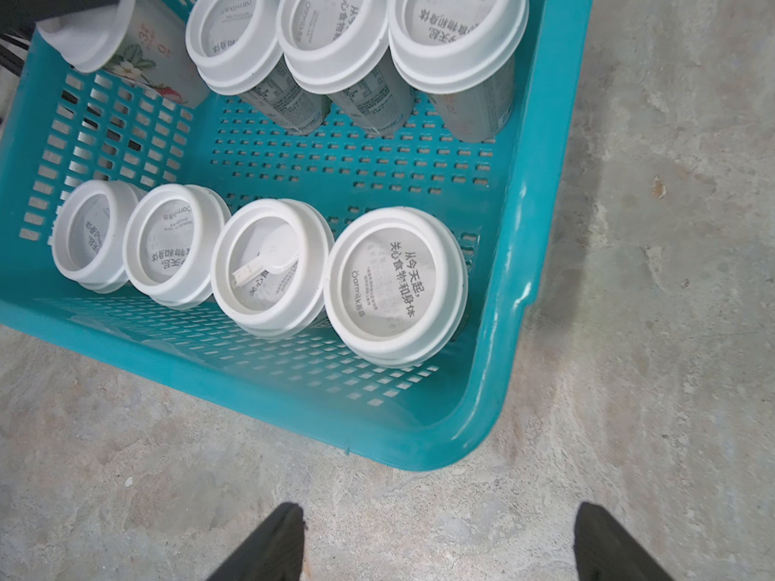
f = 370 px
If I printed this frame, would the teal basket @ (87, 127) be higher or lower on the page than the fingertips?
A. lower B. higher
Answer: B. higher
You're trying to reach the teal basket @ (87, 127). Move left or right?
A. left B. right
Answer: A. left
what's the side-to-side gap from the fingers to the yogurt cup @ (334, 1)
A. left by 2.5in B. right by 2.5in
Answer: A. left by 2.5in
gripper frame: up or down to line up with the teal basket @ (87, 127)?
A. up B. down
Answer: A. up
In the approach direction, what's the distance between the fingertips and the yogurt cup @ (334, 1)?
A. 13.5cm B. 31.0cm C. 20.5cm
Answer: C. 20.5cm
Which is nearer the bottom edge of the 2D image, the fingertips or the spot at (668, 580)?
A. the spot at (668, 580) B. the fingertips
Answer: A. the spot at (668, 580)
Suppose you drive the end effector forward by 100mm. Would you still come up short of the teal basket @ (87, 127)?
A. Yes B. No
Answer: A. Yes
